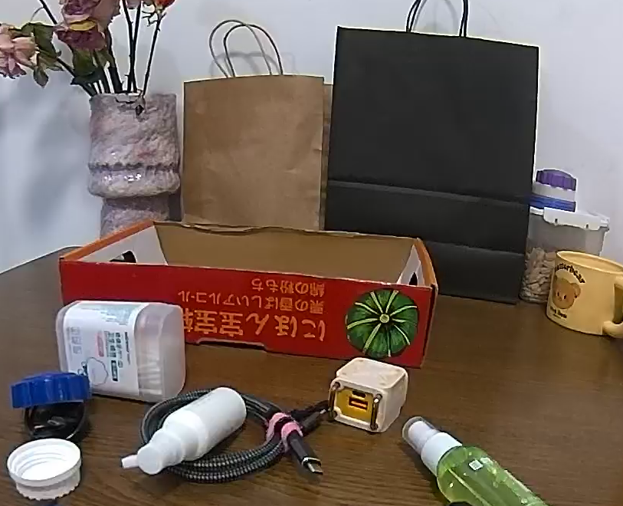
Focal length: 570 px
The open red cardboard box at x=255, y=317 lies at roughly 47.4 cm from the camera.
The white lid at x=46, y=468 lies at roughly 26.2 cm from the camera.
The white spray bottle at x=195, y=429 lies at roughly 28.4 cm from the camera.
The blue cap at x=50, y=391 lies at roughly 31.8 cm from the camera.
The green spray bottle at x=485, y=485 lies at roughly 25.7 cm from the camera.
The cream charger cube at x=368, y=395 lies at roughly 35.5 cm from the camera.
